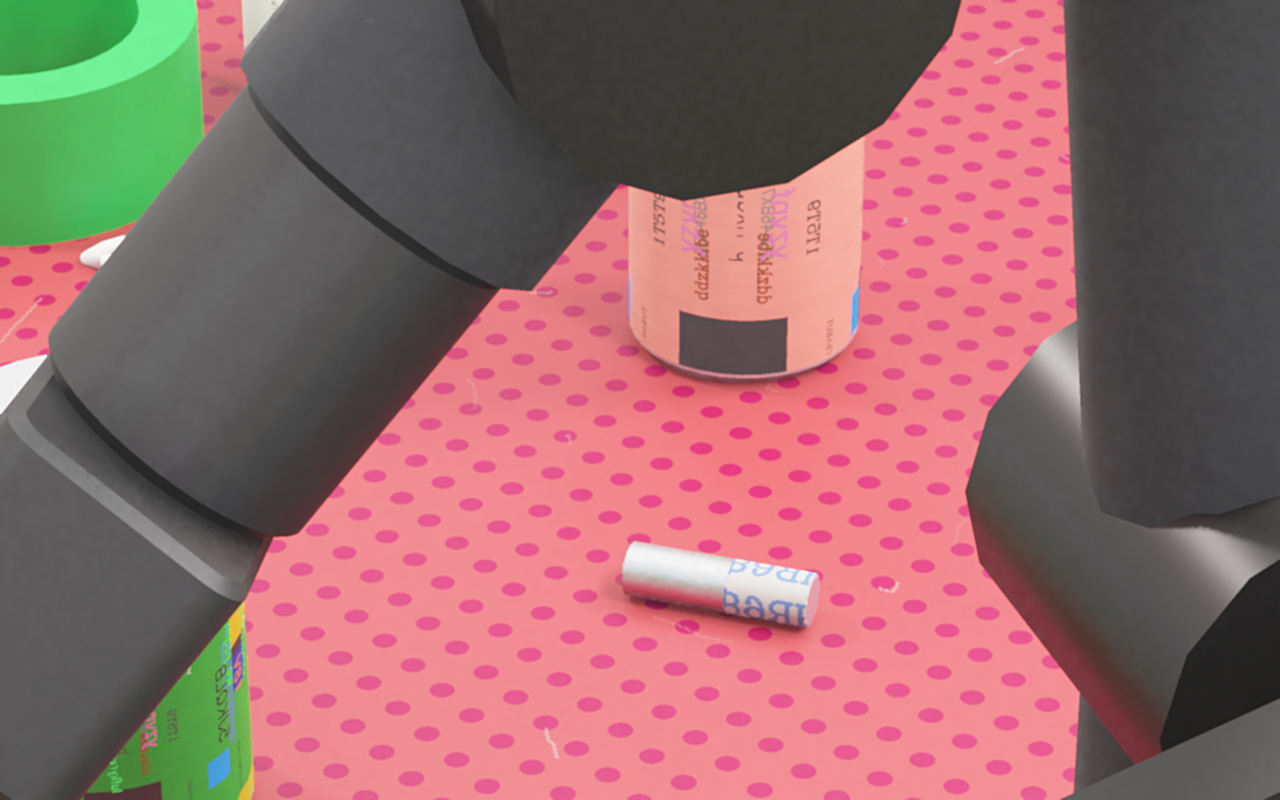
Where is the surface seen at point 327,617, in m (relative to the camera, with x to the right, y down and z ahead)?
(-0.082, 0.057, 1.200)

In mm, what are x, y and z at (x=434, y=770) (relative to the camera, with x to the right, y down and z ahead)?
(-51, 92, 1144)

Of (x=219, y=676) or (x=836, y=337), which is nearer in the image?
(x=219, y=676)

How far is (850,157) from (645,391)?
0.089 m

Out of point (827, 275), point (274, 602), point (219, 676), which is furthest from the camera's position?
point (827, 275)

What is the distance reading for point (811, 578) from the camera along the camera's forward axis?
3.905 feet

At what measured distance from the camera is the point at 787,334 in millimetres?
1289

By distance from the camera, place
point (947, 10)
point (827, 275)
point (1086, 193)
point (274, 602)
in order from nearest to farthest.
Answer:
point (947, 10)
point (1086, 193)
point (274, 602)
point (827, 275)

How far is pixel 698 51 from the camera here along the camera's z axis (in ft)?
2.451

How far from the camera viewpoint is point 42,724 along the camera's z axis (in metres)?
0.773

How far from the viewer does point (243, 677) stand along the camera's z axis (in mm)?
1105

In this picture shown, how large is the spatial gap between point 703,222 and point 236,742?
239mm

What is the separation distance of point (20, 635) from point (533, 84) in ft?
0.422

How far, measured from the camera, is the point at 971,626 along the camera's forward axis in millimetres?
1197

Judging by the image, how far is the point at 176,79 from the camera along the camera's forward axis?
137.2 centimetres

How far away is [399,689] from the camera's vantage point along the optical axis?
1173 mm

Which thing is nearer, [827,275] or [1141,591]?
[1141,591]

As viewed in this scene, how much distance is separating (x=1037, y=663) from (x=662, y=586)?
0.099 metres

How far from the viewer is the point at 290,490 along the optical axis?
0.788 m

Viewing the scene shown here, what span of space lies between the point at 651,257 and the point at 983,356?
101 mm

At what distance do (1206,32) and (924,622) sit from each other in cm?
40.7

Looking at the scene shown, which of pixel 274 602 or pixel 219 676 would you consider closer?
pixel 219 676

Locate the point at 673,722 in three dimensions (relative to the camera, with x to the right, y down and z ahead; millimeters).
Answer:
(8, 81, 1161)
